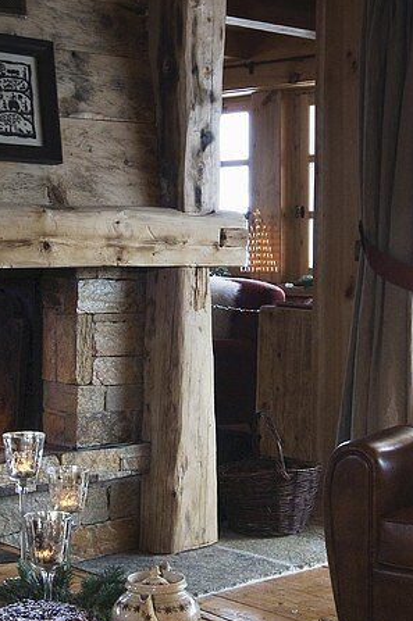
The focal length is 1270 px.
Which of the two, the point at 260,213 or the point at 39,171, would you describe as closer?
the point at 39,171

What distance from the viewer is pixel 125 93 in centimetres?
450

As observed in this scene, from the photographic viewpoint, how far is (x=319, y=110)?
5.21 meters

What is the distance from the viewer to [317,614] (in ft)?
12.7

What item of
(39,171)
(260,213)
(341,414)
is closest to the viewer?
(39,171)

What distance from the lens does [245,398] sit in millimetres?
6195

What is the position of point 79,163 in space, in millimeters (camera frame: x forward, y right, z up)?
(4329, -429, 500)

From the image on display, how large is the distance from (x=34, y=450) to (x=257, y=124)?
6116mm

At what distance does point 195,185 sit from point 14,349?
0.87m

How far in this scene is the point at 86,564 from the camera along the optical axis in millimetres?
4297

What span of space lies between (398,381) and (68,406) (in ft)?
4.07

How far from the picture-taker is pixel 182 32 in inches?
175

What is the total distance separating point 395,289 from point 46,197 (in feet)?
4.61

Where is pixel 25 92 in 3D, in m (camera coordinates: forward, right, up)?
(4.17, -0.59, 0.71)

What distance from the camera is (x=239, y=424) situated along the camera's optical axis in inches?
243

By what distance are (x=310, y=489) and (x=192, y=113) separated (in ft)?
5.05

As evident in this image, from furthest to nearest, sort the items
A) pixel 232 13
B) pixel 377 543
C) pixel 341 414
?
pixel 232 13
pixel 341 414
pixel 377 543

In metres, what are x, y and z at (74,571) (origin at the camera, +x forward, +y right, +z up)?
(2.77, -0.29, -0.57)

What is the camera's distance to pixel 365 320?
192 inches

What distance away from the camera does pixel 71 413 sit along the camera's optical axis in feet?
14.5

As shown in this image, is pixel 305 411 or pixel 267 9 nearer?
pixel 305 411

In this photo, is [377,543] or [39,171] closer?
[377,543]

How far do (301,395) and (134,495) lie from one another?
1.06 m
